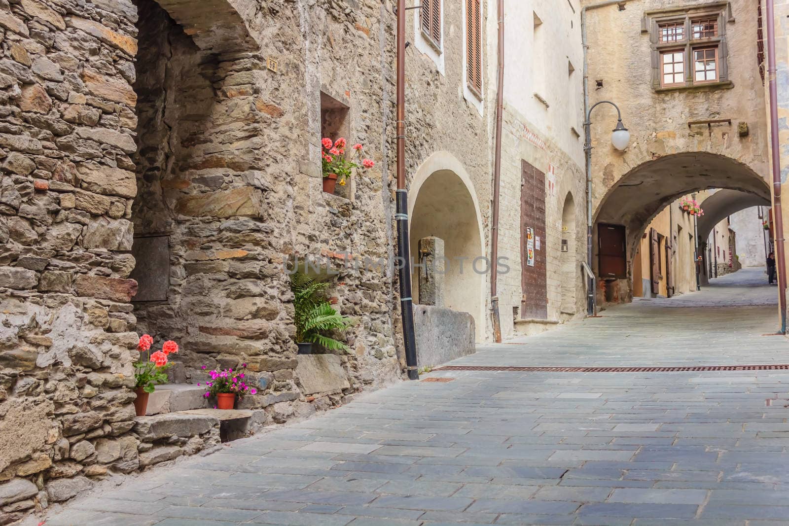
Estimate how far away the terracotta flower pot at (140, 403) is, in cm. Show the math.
Edge pixels: (142, 386), (139, 416)
Actual size ≈ 15.6 cm
Size in the image = √((142 − 139)² + (416 − 386)²) = 30 px
Focal length ≈ 780 px
Distance from the camera = focal length × actual size / size in the image = 780 × 15.6 / 30 = 405.6 cm
